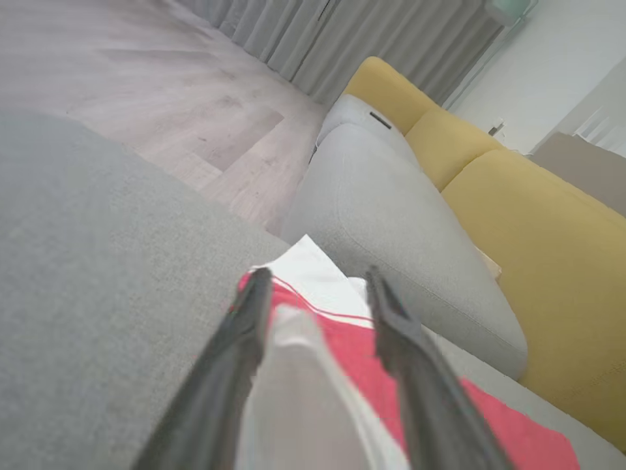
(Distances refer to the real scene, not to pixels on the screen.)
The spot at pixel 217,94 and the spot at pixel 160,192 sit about 1.70 m from each other.
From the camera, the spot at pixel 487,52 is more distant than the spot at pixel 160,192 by 2.82 m.
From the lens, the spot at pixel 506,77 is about 2.42 m away.
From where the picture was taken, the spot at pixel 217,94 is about 1.78 m away.
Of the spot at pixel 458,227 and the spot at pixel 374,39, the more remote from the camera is the spot at pixel 374,39.
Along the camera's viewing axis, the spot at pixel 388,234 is 0.61 m out.
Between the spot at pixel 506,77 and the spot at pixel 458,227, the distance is 2.07 m.
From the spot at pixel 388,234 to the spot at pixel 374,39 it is 3.29 m.
